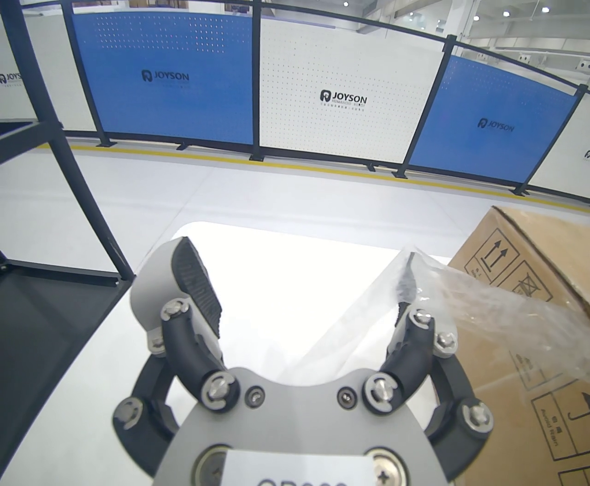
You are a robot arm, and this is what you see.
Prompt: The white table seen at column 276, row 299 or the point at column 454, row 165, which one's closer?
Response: the white table seen at column 276, row 299

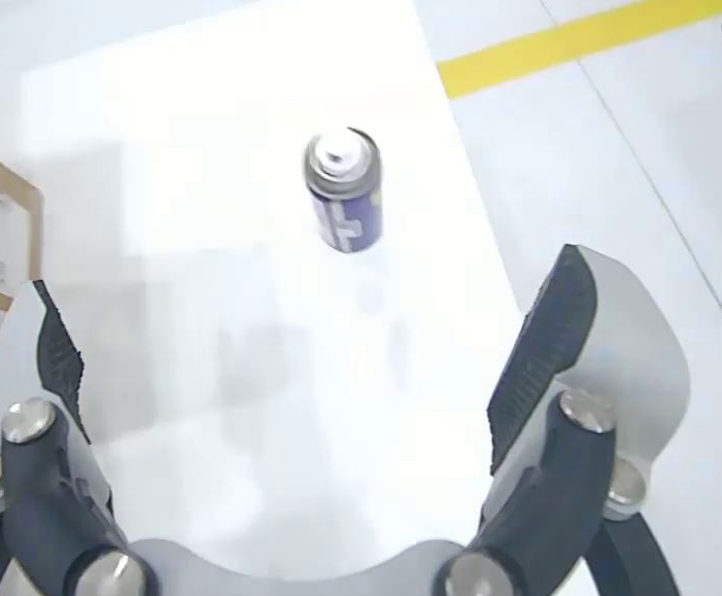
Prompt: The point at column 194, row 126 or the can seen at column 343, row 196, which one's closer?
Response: the can seen at column 343, row 196

